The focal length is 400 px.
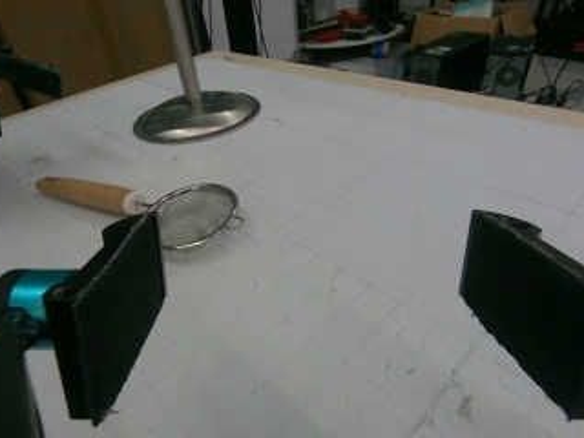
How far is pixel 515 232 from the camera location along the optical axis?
0.275 ft

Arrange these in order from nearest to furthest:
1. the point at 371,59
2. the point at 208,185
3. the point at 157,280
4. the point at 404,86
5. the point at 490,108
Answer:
the point at 157,280, the point at 208,185, the point at 490,108, the point at 404,86, the point at 371,59

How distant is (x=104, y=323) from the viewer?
2.80 inches

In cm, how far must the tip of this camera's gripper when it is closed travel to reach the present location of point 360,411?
9.5

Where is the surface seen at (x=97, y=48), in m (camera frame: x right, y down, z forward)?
(-0.859, -0.754, 1.698)

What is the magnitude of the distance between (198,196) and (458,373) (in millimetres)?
218

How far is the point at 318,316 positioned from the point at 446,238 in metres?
0.10

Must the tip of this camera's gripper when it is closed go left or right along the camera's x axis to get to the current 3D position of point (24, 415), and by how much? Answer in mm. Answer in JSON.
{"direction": "left", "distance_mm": 33}

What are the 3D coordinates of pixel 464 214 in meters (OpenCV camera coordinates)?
(0.113, -0.003, 0.266)

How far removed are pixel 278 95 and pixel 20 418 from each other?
1.580 ft

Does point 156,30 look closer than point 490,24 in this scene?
Yes

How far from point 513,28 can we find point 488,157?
2.44 meters

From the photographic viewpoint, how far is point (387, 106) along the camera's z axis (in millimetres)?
428

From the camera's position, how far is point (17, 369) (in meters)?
0.05

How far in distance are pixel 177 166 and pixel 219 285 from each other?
0.17 m

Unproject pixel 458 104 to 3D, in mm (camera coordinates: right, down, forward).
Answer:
(172, -118, 418)

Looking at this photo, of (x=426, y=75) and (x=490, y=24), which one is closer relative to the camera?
(x=426, y=75)

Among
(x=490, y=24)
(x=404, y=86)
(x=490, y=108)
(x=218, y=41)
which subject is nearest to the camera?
(x=490, y=108)

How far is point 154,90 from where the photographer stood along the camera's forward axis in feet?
1.85

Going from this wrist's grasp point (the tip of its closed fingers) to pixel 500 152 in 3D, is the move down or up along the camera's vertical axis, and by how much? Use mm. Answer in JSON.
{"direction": "up", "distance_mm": 60}

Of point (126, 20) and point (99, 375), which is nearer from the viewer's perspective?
point (99, 375)

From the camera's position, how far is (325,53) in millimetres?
3000

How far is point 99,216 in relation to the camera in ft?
1.00

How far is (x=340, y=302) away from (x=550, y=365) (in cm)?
14.3

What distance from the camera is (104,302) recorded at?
0.07 metres

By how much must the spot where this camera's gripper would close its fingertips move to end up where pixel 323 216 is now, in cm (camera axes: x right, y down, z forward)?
(1.9, -0.8, 16.6)

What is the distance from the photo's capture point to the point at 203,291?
23.0 cm
